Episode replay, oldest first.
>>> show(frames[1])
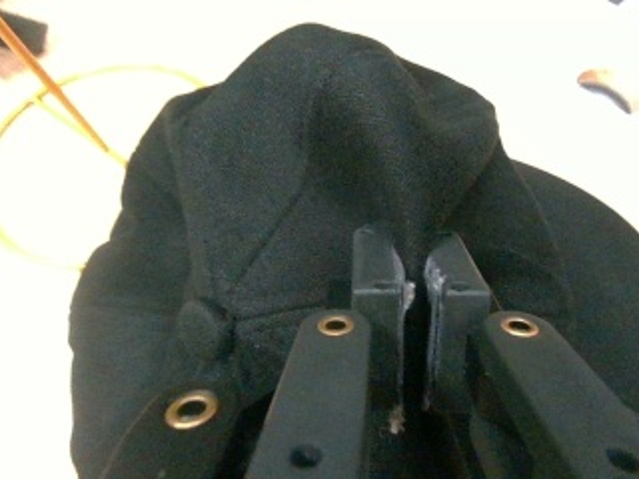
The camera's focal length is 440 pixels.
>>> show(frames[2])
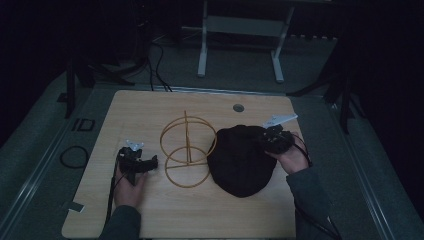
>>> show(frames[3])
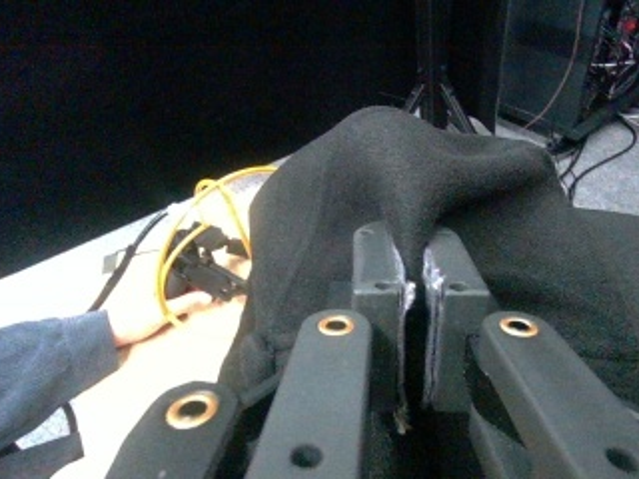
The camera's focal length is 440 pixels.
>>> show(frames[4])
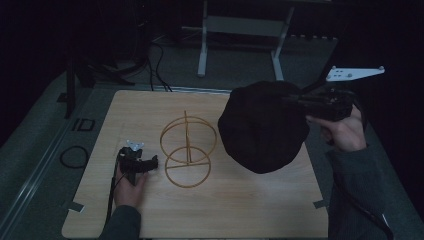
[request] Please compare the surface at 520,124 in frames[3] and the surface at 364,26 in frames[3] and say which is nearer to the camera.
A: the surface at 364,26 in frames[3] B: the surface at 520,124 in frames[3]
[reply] A: the surface at 364,26 in frames[3]
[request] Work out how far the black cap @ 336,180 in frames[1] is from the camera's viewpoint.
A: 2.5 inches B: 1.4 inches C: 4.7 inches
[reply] C: 4.7 inches
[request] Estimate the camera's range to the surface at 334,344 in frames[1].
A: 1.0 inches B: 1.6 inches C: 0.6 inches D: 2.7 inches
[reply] D: 2.7 inches
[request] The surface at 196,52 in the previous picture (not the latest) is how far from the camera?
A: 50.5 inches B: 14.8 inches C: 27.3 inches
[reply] A: 50.5 inches
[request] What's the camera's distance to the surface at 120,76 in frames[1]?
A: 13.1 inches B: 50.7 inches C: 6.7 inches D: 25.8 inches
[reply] A: 13.1 inches
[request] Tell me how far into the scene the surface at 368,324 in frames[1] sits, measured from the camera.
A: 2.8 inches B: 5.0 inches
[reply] A: 2.8 inches
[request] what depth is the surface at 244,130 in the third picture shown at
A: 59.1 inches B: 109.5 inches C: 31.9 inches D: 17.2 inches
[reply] A: 59.1 inches
